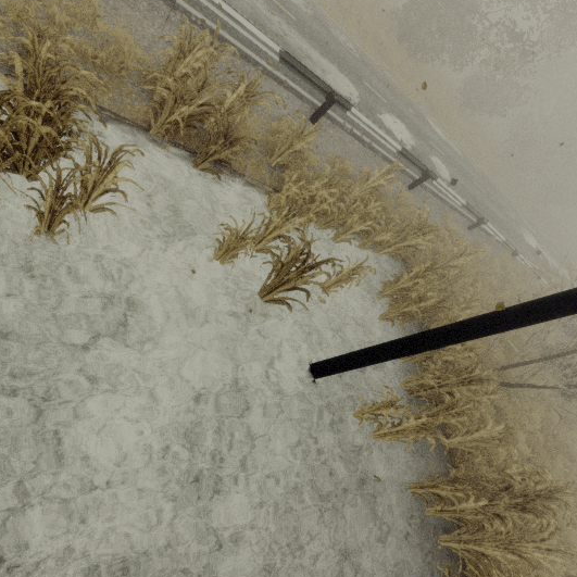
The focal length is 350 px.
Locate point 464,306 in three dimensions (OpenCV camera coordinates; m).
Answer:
(4.73, 0.48, 9.07)

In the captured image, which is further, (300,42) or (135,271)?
(300,42)

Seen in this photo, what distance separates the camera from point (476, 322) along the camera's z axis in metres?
4.11

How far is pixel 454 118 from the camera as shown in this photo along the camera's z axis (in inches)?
988

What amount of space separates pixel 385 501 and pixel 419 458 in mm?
1479

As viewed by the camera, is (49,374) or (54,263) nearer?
(49,374)

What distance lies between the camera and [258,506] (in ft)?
15.7

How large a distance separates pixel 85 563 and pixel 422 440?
626 cm

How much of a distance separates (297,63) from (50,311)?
7.68 meters

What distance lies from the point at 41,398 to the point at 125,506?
4.83 feet

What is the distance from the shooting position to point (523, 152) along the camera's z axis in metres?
30.6

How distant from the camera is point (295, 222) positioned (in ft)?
18.5

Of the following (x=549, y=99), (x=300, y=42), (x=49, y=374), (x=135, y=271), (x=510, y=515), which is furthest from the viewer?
(x=549, y=99)

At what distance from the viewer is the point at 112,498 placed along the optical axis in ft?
12.8

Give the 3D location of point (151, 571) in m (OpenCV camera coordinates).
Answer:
(-1.43, 2.97, 3.84)

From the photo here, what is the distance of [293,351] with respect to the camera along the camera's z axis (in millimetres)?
6279

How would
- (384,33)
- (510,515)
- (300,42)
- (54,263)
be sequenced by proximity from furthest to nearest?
(384,33), (300,42), (510,515), (54,263)

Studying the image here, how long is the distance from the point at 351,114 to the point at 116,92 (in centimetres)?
647

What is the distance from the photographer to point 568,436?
40.2 ft

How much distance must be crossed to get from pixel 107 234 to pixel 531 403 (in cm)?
1310

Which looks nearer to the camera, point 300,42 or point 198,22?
point 198,22

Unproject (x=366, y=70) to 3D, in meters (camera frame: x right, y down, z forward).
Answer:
(3.35, -9.29, 14.35)
